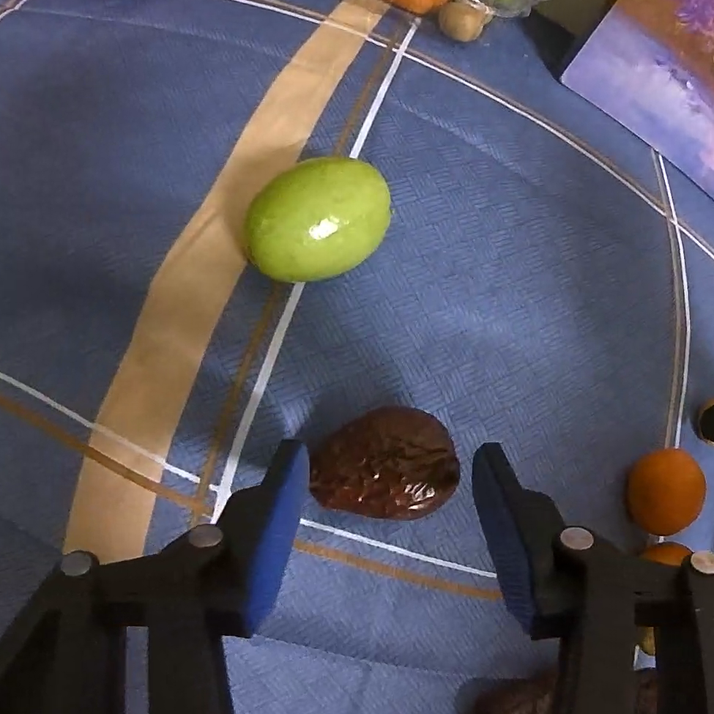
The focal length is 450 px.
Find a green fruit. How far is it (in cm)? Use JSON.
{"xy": [317, 218], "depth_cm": 13.0}
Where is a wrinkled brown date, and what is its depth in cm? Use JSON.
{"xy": [383, 473], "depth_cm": 12.0}
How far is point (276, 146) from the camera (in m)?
0.164
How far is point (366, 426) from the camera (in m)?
0.126
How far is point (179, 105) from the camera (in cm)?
15.7
